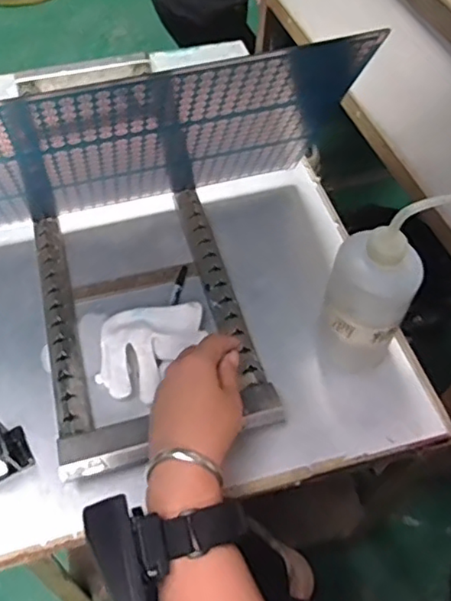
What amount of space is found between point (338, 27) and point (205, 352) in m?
0.422

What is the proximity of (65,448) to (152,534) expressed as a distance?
17.1 centimetres

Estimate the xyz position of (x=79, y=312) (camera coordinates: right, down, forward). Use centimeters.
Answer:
(-15.4, 1.0, 62.3)

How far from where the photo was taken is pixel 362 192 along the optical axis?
1224 mm

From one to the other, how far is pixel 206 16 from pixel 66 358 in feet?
2.912

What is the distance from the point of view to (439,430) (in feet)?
1.891

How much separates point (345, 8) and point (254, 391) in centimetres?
43.1

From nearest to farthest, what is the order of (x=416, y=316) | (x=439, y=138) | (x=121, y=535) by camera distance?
(x=121, y=535) < (x=439, y=138) < (x=416, y=316)

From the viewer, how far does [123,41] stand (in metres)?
1.701

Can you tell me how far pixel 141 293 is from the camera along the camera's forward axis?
63.4 centimetres

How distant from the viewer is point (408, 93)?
0.572m

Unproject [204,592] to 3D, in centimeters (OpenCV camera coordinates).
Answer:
(-1.4, 16.8, 37.7)

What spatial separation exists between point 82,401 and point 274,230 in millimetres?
301

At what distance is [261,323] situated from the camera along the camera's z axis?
24.41 inches

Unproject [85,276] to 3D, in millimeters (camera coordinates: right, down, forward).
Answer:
(-157, -29, 652)

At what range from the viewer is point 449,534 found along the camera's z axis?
100.7 cm

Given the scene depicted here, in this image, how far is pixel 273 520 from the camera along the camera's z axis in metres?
0.873

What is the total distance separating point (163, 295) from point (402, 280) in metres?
0.247

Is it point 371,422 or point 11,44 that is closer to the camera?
point 371,422

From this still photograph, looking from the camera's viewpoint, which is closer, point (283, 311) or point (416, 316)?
point (283, 311)

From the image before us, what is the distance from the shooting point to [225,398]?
1.514 feet

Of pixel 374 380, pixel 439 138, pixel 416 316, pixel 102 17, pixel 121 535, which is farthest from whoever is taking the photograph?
pixel 102 17

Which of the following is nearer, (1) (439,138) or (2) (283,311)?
(1) (439,138)
